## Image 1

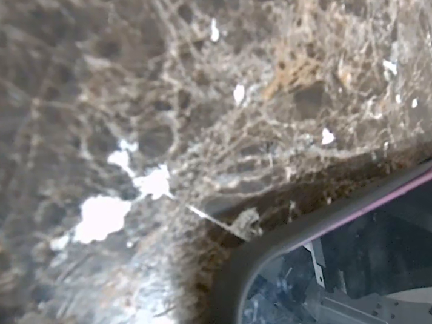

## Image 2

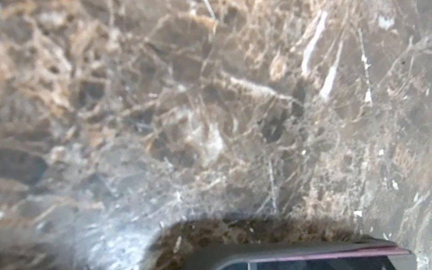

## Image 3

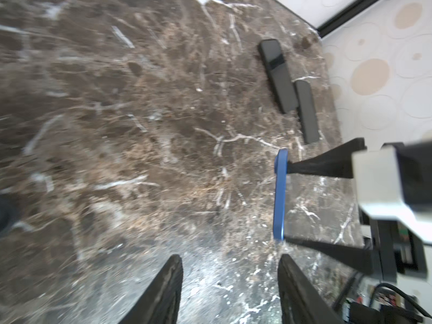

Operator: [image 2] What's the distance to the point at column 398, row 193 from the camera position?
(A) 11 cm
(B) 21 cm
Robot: B
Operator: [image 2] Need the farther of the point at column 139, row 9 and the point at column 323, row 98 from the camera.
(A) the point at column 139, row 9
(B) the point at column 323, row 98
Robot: B
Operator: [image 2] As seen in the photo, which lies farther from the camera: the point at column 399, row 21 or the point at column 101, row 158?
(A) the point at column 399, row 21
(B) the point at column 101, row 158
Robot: A
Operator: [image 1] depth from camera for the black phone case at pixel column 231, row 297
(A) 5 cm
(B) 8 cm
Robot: B
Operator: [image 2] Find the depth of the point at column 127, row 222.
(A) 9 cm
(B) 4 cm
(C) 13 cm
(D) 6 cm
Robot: A
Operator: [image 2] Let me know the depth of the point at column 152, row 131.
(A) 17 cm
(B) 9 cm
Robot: B
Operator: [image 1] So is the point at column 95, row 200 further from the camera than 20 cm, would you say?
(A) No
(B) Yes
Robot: A
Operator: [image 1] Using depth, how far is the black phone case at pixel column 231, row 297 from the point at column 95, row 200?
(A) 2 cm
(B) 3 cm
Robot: B
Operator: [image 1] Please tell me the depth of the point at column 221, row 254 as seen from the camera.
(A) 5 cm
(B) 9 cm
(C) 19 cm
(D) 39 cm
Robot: B
